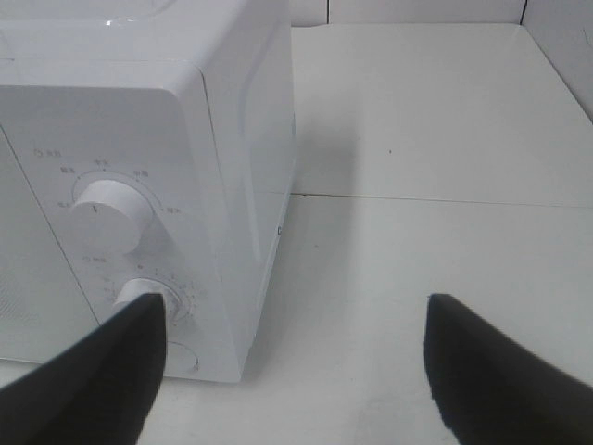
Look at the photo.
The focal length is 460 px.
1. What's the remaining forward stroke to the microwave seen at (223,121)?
0.163m along the approach axis.
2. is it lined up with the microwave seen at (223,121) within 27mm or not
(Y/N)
N
